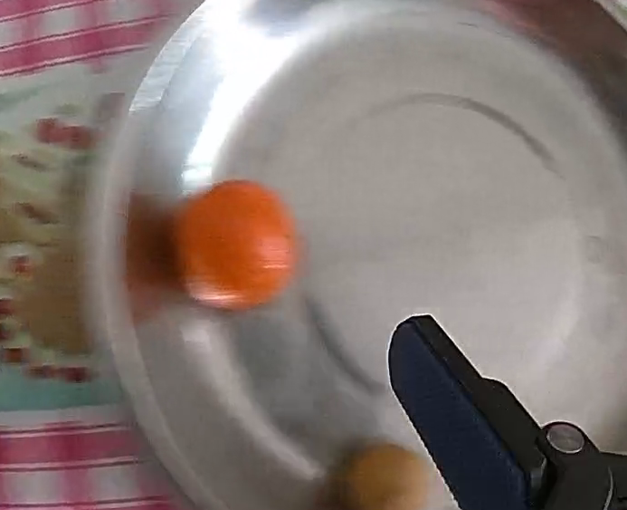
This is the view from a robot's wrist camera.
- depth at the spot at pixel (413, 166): 191 millimetres.
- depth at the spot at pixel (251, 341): 171 millimetres.
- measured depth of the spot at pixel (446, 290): 186 millimetres.
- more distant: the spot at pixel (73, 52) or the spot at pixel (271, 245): The spot at pixel (73, 52).
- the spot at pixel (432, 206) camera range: 190 millimetres.
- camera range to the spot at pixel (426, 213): 189 millimetres.
